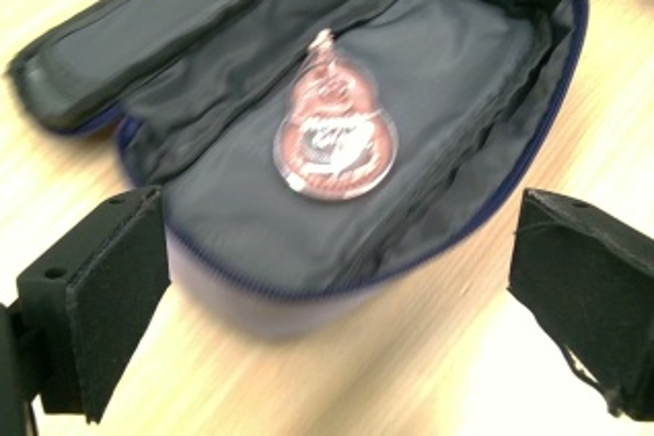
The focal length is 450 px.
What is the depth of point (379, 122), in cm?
20.9
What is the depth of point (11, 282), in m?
0.19
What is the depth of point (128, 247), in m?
0.08
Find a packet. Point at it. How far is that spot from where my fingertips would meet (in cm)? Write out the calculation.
Where the fingertips would meet: pixel (338, 219), depth ≈ 11.4 cm
Packet: pixel (334, 130), depth ≈ 20.9 cm
Ahead = object depth - fingertip depth = 20.9 - 11.4 = 9.5 cm
Right of the fingertips ≈ 0.6 cm
Down from the fingertips ≈ -3.5 cm
Straight-line distance = sqrt(ahead^2 + right^2 + down^2) = sqrt(9.5^2 + 0.6^2 + (-3.5)^2) = 10.1 cm
